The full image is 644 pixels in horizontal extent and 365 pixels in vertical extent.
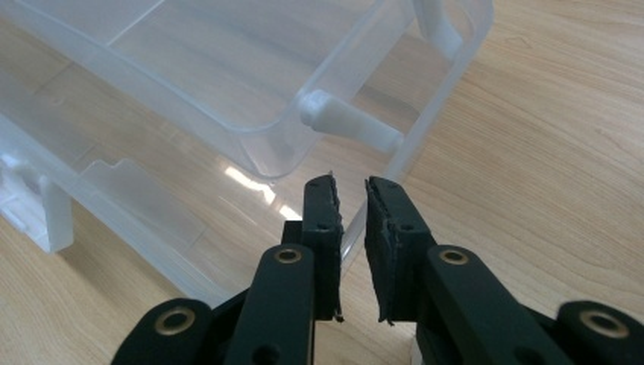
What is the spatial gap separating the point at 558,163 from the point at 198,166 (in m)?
0.254

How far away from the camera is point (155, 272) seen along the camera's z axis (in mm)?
209

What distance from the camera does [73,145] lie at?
25.7cm

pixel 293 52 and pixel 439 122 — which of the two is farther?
pixel 293 52

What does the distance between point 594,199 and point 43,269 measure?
1.188 ft

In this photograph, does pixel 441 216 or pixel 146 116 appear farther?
pixel 146 116

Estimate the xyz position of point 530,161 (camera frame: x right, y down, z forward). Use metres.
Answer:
(0.145, -0.014, 0.227)

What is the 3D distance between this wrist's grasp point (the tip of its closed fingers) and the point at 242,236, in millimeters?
127

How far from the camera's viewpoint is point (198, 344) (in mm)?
52

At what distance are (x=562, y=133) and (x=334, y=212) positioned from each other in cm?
23.0

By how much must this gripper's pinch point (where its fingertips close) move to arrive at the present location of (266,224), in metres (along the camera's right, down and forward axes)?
(-0.045, 0.022, 0.109)

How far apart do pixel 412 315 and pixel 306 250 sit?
0.031 meters

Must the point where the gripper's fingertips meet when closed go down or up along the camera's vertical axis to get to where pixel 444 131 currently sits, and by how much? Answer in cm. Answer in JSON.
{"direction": "up", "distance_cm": 4.4}

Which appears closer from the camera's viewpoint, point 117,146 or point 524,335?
point 524,335

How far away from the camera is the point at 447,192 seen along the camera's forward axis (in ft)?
0.727

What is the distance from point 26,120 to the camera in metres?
0.271

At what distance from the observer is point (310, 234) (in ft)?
0.260

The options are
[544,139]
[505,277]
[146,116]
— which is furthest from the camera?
[146,116]

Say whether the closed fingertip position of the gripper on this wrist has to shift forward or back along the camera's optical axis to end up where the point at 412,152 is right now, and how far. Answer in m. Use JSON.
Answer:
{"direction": "forward", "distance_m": 0.123}

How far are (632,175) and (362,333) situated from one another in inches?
8.14

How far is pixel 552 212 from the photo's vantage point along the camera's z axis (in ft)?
0.692

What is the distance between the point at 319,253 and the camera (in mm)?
80

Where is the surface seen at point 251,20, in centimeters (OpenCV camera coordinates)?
(-6.3, -14.6, 29.7)

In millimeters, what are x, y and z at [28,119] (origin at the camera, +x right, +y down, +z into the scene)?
(-243, -52, 272)

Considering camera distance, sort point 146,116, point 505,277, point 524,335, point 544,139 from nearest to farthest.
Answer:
point 524,335 → point 505,277 → point 544,139 → point 146,116

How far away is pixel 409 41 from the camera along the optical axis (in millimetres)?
279

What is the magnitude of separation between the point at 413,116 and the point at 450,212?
7.9 centimetres
